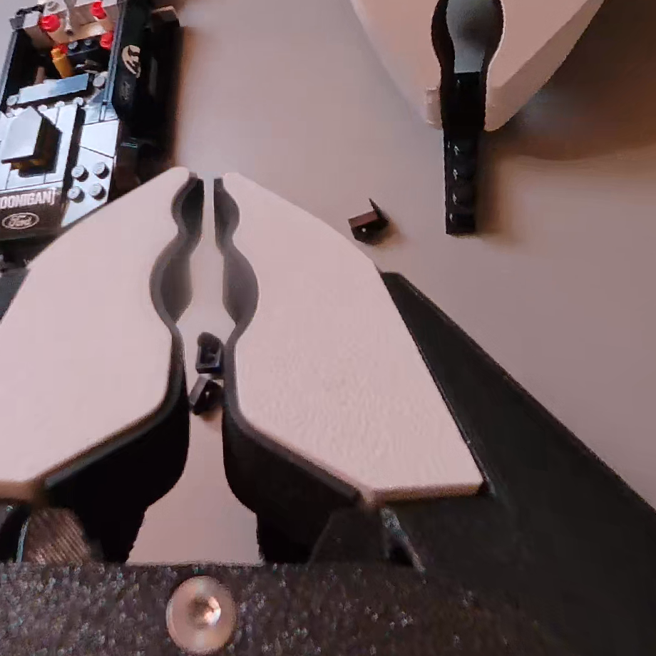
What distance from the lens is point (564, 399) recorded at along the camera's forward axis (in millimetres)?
160

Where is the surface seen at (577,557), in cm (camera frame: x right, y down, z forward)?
(2.3, 2.1, 6.9)

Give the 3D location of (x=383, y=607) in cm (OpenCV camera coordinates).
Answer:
(0.4, 2.3, 5.7)

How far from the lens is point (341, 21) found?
20.2 cm

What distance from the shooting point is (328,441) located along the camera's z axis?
73mm

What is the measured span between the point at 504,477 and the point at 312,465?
22mm

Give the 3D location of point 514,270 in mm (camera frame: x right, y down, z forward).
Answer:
(48, -18, 170)

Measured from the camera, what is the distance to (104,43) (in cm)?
20.4

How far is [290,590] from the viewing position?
0.186 feet

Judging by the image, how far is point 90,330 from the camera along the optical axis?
0.259 ft

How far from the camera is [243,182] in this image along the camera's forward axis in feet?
0.376

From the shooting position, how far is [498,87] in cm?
15.2

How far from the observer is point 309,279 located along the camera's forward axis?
0.095 metres
